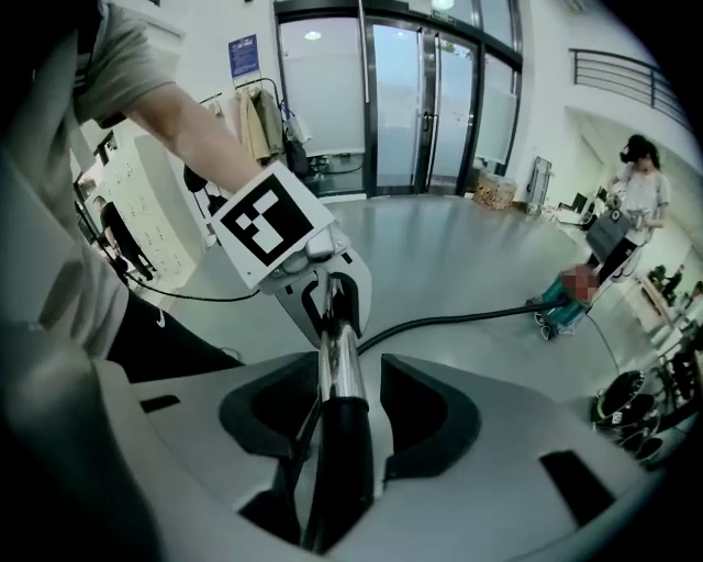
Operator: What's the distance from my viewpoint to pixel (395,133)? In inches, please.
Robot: roughly 69.2in
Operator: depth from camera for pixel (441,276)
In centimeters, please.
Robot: roughly 116.4cm
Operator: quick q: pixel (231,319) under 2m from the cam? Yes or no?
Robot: yes
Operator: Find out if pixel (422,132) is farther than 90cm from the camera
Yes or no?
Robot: yes
